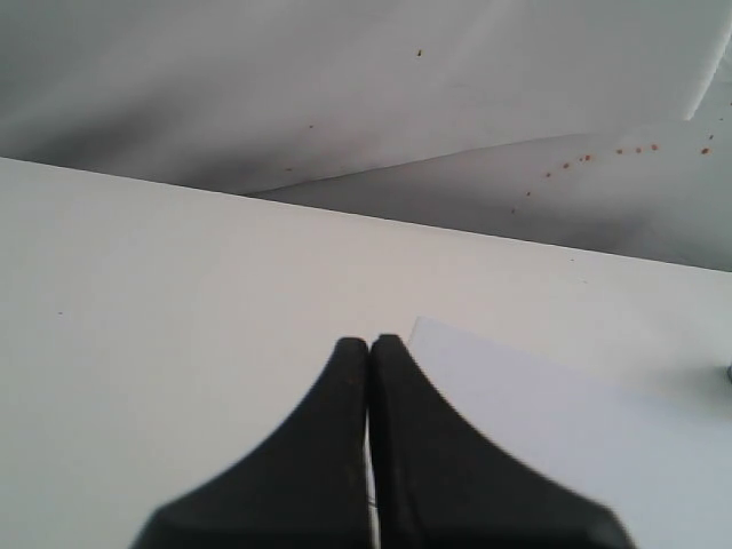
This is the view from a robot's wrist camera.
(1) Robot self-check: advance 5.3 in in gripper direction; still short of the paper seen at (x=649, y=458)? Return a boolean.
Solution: True
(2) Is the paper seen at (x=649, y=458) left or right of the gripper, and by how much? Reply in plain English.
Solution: Roughly 9.0 in to the right for the paper seen at (x=649, y=458).
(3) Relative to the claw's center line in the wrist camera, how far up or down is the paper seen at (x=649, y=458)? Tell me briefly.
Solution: A correction of 9.7 in down.
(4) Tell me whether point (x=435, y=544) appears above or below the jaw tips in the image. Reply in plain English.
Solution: In the image, point (x=435, y=544) is below the jaw tips.
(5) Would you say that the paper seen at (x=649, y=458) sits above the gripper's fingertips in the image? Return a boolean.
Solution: False.
